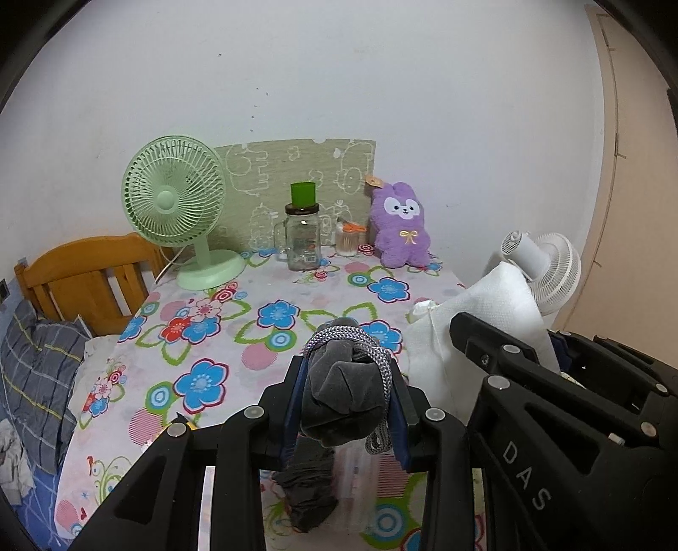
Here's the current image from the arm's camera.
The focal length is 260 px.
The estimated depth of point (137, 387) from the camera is 28.0 cm.
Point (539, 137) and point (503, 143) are 19.1 cm apart.
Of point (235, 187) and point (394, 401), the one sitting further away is point (235, 187).
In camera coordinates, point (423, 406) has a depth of 8.1 cm.
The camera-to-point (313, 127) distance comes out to 52.8 cm.
